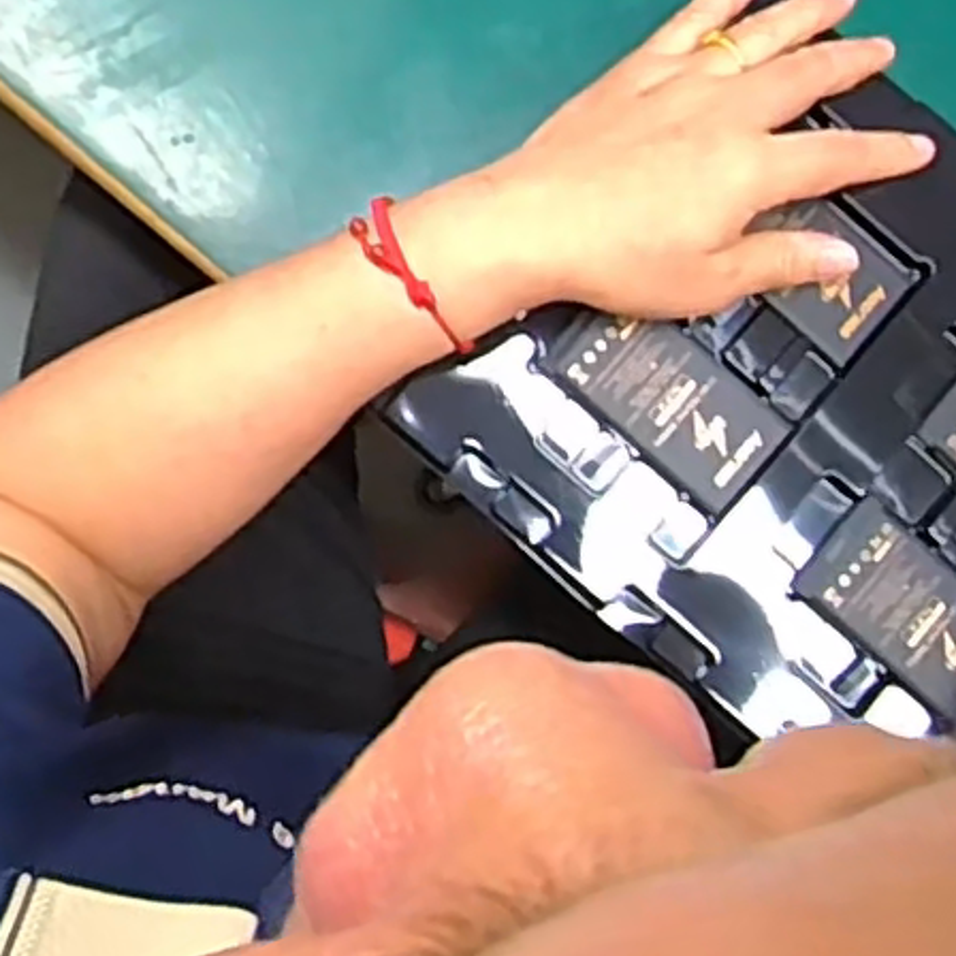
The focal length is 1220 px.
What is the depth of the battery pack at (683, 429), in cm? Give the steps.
Edges: (579, 322), (756, 475)
True span ≈ 8.5 cm
Span in pixels = √((756 - 579)² + (475 - 322)²) = 234 px
Distance from the camera = focal length · true span / span in pixels = 1220 · 8.5 / 234 = 44.3 cm
